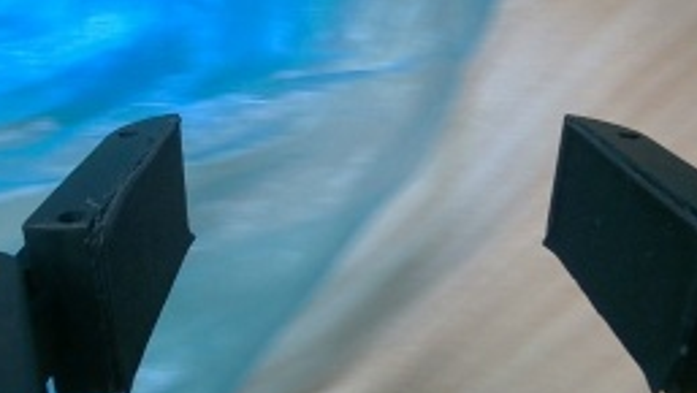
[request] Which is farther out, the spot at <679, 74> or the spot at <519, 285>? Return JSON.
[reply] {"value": "spot at <679, 74>"}
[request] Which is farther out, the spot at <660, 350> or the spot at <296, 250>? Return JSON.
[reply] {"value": "spot at <296, 250>"}
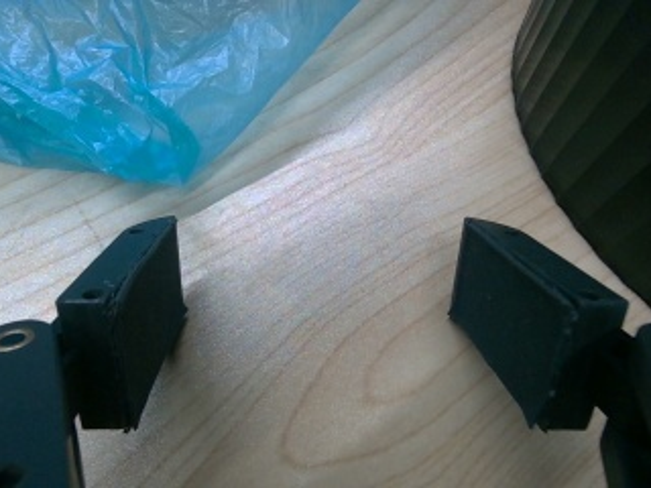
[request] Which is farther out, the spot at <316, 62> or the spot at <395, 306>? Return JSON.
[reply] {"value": "spot at <316, 62>"}
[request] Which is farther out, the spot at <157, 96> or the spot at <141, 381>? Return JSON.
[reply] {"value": "spot at <157, 96>"}
